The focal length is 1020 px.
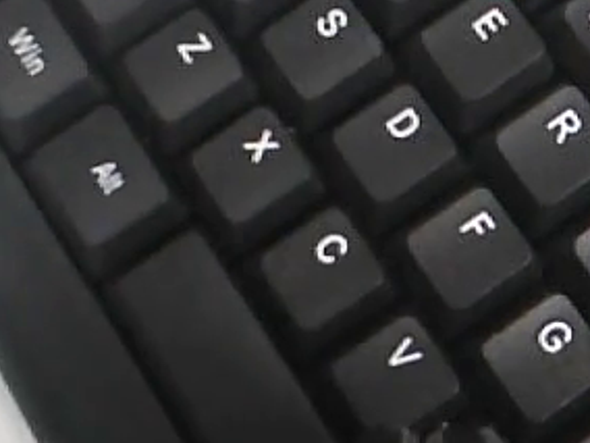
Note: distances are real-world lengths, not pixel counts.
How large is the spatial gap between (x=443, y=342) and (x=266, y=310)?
0.03 meters

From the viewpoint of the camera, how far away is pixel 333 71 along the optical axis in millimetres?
154

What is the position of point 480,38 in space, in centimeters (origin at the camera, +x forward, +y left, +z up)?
(15.0, -2.7, 2.7)

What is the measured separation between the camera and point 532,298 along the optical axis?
0.14 metres

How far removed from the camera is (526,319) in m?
0.14

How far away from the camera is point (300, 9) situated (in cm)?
15.7

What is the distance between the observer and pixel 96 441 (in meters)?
0.15

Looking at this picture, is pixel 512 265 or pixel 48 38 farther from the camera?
pixel 48 38

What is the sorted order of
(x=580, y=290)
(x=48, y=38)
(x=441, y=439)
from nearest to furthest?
(x=441, y=439)
(x=580, y=290)
(x=48, y=38)

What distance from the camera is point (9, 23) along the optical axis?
167mm

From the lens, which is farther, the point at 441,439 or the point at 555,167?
the point at 555,167

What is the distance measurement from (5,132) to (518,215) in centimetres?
8.0

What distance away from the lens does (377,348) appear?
14.4 cm

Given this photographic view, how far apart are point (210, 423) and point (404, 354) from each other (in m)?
0.03

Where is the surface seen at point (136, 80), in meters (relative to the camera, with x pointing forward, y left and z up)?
(0.160, 0.024, 0.021)

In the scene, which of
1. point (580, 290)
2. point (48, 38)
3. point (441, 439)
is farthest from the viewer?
point (48, 38)

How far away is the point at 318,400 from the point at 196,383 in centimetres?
1.8

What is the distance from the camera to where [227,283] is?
150 millimetres

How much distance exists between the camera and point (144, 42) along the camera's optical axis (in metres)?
0.16

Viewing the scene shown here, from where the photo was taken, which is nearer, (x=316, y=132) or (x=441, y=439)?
(x=441, y=439)

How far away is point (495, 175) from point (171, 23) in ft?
0.18

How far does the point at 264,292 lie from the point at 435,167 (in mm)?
31

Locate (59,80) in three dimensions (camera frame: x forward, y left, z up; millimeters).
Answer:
(163, 36, 21)
